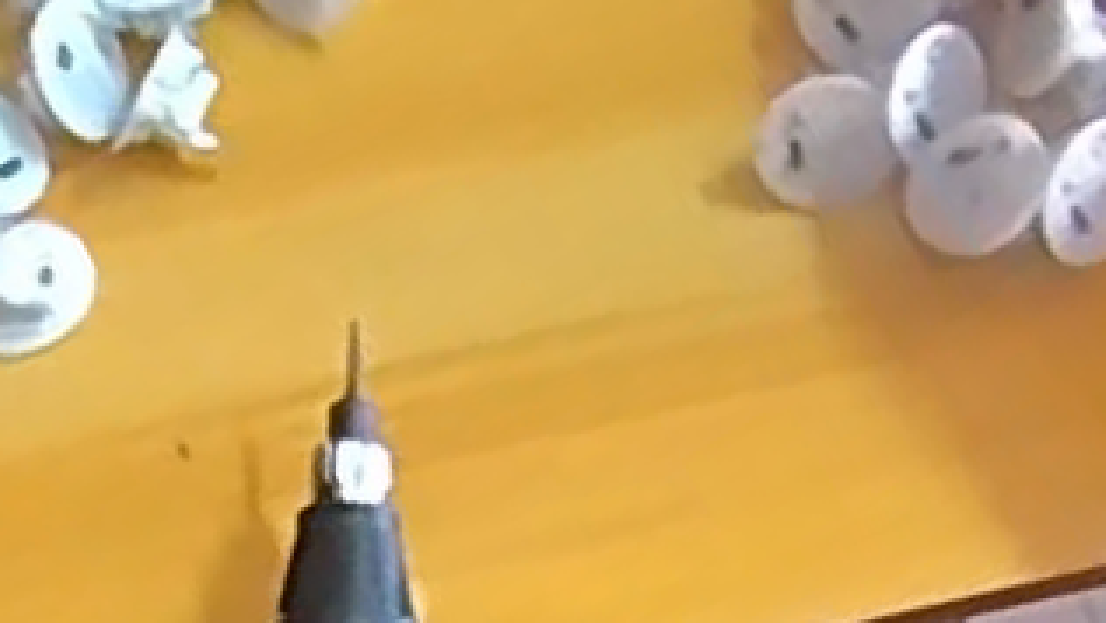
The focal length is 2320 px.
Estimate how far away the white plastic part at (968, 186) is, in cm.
53.0
